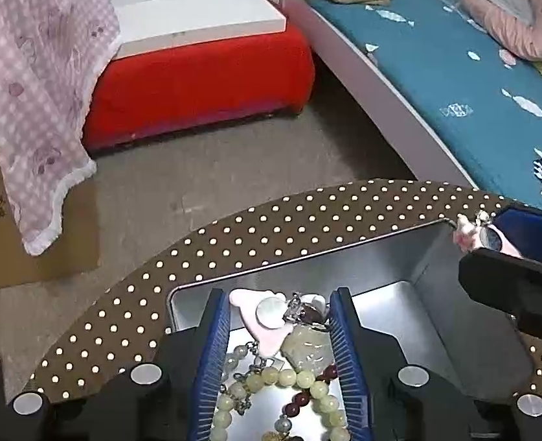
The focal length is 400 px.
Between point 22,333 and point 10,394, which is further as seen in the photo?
point 22,333

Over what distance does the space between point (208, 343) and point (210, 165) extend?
3.965 feet

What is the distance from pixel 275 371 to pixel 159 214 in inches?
39.76

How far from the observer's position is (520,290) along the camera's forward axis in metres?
0.09

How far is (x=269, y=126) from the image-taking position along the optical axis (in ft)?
4.61

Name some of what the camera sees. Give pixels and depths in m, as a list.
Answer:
- pink brooch (256,314): 0.126 m
- metal tray (411,303): 0.238 m
- polka-dot table (124,336): 0.215 m

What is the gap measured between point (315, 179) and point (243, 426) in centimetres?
112.3

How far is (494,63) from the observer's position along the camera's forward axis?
104.3 centimetres

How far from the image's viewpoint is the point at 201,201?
119.0cm

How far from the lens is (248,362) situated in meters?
0.20

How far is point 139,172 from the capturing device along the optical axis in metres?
1.23

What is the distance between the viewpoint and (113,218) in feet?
3.70

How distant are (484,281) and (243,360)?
137 mm

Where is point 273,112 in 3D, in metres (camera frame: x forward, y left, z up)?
(1.457, -0.009, 0.401)

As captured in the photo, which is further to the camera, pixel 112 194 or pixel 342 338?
pixel 112 194

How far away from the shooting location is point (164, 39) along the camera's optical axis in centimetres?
104.7

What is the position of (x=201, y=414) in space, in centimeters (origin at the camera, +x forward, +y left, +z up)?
(7.8, 1.5, -4.1)

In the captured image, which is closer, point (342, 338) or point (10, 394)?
point (342, 338)
